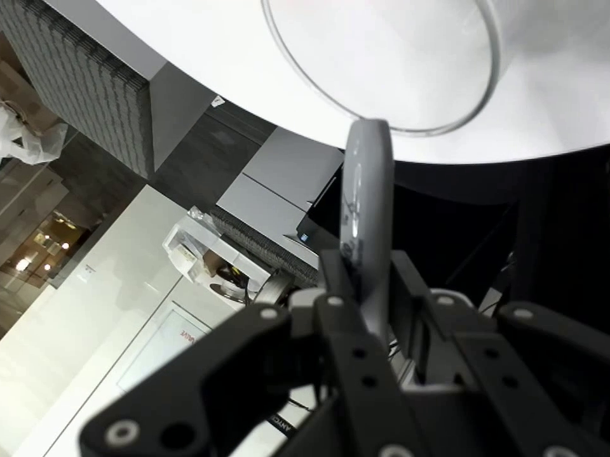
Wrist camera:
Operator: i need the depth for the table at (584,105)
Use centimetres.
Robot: Estimated at 23 centimetres.
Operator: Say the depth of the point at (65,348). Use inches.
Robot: Around 146 inches.
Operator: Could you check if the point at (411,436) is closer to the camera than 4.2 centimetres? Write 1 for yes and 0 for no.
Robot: 0
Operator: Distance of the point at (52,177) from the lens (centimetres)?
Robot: 407 centimetres or so.
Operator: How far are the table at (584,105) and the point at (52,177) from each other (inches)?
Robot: I'd say 179 inches.
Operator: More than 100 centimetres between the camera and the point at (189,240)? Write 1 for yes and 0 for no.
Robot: 1
